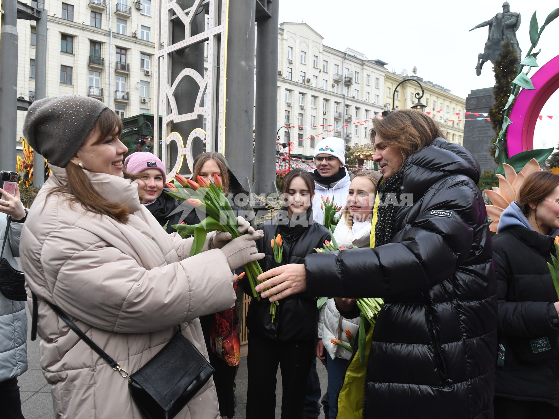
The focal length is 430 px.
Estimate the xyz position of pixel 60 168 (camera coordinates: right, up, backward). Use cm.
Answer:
(-77, 15, -152)

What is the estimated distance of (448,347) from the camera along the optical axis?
149 cm

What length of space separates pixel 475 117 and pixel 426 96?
46.5 m

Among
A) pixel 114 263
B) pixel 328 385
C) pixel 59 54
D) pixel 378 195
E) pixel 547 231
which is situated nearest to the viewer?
pixel 114 263

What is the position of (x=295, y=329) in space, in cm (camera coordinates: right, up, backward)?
(10, -74, -261)

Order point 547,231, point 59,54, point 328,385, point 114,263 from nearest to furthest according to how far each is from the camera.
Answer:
point 114,263 → point 547,231 → point 328,385 → point 59,54

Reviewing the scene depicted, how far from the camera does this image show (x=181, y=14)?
4688 mm

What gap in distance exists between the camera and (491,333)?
1.62m

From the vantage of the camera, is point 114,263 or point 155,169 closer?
point 114,263

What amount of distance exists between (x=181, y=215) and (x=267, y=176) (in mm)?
3074

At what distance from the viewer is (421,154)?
1605mm

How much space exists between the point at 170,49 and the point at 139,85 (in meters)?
36.5

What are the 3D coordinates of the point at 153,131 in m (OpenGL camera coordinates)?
(-1.52, 0.95, -5.18)

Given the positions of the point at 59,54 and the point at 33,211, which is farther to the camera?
the point at 59,54

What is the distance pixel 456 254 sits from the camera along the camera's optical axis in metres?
1.45

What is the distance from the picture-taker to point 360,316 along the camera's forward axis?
7.36 ft

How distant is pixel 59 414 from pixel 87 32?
40.9 meters

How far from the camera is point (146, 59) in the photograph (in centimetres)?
3929

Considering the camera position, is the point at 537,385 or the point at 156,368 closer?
the point at 156,368

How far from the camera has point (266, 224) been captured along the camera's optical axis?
9.21ft

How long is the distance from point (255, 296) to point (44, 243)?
1.07 meters

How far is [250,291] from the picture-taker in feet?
8.22

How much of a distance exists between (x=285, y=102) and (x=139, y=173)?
4390 centimetres
